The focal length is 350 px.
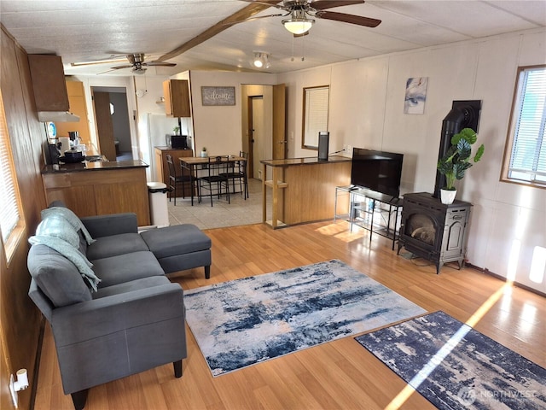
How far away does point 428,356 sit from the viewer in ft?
8.13

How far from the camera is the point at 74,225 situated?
306 cm

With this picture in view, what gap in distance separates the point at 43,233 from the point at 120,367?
109 centimetres

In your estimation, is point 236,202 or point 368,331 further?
point 236,202

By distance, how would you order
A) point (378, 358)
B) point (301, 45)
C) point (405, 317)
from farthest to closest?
1. point (301, 45)
2. point (405, 317)
3. point (378, 358)

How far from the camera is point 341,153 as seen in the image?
583 cm

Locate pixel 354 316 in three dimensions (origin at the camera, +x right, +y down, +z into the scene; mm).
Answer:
(687, 938, 2967)

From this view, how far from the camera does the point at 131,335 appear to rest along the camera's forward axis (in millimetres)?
2080

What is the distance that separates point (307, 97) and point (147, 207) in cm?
364

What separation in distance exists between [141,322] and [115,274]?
0.69m

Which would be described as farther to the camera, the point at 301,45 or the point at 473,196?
the point at 301,45

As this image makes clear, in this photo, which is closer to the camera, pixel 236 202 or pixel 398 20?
pixel 398 20

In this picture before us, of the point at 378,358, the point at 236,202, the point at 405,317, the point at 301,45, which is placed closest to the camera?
the point at 378,358

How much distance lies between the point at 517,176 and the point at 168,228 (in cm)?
355

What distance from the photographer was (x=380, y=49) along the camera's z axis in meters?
4.56

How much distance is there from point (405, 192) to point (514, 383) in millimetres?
2822

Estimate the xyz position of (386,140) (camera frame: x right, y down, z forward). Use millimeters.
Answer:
(1579, -893, 4879)

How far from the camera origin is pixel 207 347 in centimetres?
257

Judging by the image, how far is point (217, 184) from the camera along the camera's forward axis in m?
7.31

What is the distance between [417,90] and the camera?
4.34 meters

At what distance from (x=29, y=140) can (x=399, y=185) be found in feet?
13.7

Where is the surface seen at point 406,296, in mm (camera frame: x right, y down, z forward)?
(1257, 864, 3314)

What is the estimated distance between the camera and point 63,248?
228 cm
